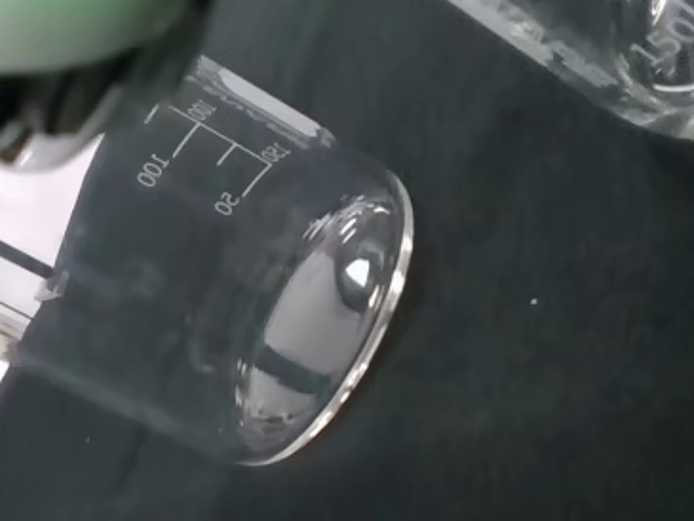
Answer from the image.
the surface at [208, 322] compared to the surface at [436, 261], nearer	surface at [436, 261]
camera depth of the surface at [462, 40] (cm)	23.8
the surface at [599, 301] depth (from camera) (cm)	15.5
depth of the surface at [99, 385] (cm)	21.4
